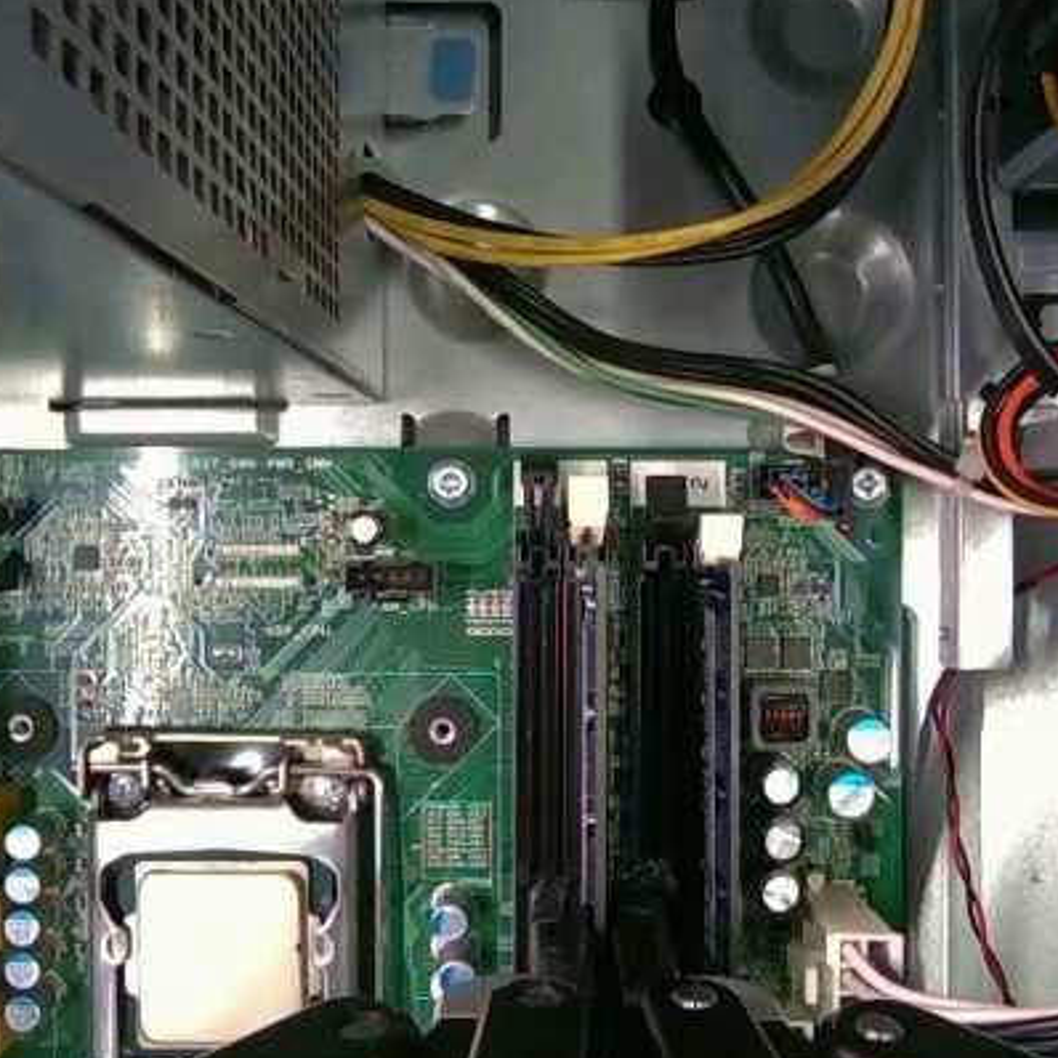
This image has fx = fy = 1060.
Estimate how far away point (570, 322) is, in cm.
17.6
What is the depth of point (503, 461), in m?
0.18
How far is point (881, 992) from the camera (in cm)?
15.6
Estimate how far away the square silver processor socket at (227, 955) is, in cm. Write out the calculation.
Actual size ≈ 3.0 cm
Edges: (131, 955), (307, 955)
Size in the image = 307 − 131 = 176 px
Depth = focal length × actual size ÷ size in the image = 1060 × 3.0 ÷ 176 = 18.1 cm
